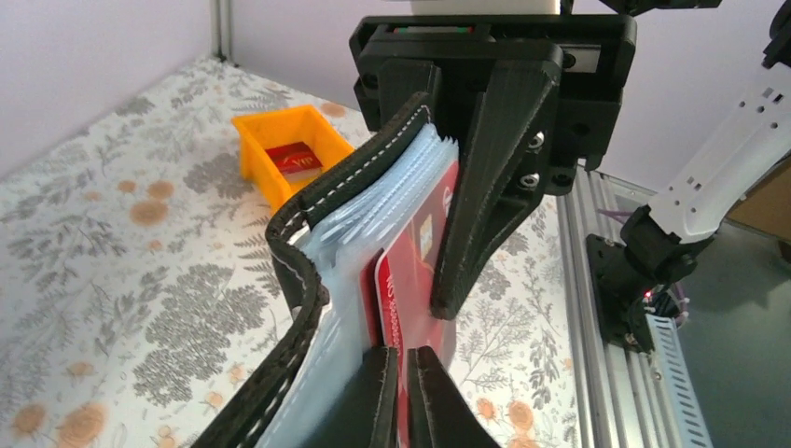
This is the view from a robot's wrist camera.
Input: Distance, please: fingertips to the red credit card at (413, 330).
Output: Around 1.7 centimeters to the red credit card at (413, 330).
